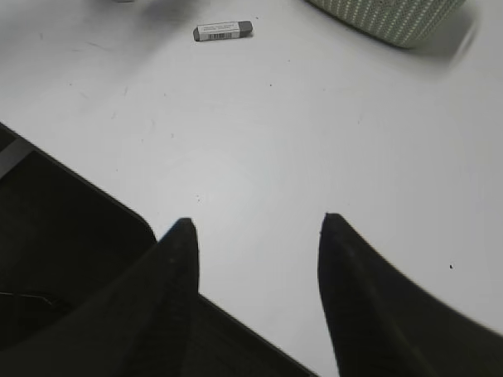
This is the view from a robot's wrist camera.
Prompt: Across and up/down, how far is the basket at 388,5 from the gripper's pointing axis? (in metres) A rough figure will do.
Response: The sideways and vertical offset from the gripper's axis to the basket at 388,5 is 0.14 m right and 0.05 m up.

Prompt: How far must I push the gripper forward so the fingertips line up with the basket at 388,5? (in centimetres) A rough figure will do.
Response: Moving straight along its axis, the tool tip reaches the level of the basket at 388,5 after 35 cm.

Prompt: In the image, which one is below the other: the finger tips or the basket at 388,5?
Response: In the image, the finger tips are below the basket at 388,5.

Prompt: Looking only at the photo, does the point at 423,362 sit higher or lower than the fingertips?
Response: In the photo, the point at 423,362 appears lower than the fingertips.

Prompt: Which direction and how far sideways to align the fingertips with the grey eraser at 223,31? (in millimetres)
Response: To be in line with the grey eraser at 223,31, the fingertips should slide 34 mm left.

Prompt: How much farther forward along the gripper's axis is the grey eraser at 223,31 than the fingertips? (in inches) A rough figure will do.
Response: Looking down the gripper's axis, the fingertips are behind the grey eraser at 223,31 by 14 in.

